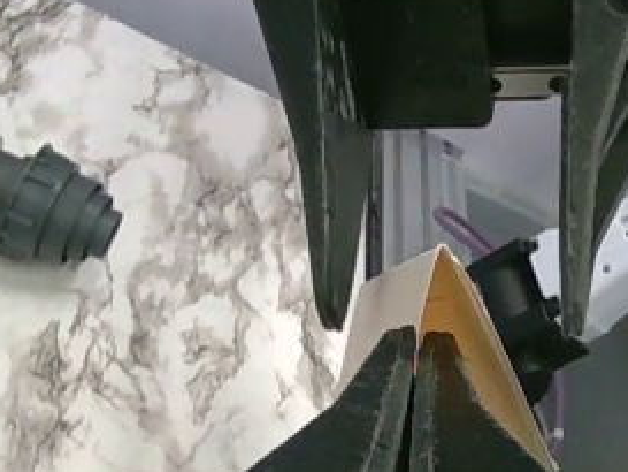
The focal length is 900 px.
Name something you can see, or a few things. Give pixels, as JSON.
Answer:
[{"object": "letter", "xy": [465, 337]}]

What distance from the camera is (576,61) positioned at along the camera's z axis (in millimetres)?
202

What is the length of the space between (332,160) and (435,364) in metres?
0.112

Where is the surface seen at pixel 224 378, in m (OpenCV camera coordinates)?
(-0.055, 0.090, 0.587)

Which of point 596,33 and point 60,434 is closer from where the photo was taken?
point 596,33

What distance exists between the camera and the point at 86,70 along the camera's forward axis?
700 mm

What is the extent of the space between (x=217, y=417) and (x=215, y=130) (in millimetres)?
255

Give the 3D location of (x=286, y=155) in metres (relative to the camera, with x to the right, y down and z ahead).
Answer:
(-0.021, -0.066, 0.758)

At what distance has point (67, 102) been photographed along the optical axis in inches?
26.36

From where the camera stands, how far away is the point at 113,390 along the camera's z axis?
544 millimetres

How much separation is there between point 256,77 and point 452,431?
742 mm

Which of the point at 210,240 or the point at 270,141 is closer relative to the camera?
the point at 210,240

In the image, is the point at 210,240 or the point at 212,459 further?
the point at 210,240

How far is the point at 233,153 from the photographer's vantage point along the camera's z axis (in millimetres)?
727

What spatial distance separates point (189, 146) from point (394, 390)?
60.6 cm

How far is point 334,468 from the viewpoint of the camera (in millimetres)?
88

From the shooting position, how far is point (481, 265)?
0.578m

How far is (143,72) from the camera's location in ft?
2.400
